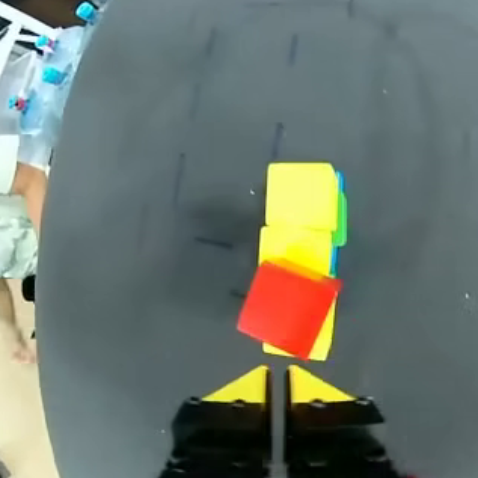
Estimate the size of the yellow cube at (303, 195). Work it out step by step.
Real size ≈ 3.2 cm
Endpoints: (267, 194), (337, 197)
Size in pixels = sqrt((337 - 267)^2 + (197 - 194)^2) = 70 px
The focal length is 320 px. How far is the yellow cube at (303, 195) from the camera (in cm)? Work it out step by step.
Distance from the camera = focal length * real size / size in pixels = 320 * 3.2 / 70 = 14.6 cm
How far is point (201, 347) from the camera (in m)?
0.259
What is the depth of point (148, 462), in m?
0.281
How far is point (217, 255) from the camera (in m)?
0.253
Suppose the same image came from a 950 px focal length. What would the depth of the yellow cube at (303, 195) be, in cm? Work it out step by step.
Distance from the camera = focal length * real size / size in pixels = 950 * 3.2 / 70 = 43.4 cm
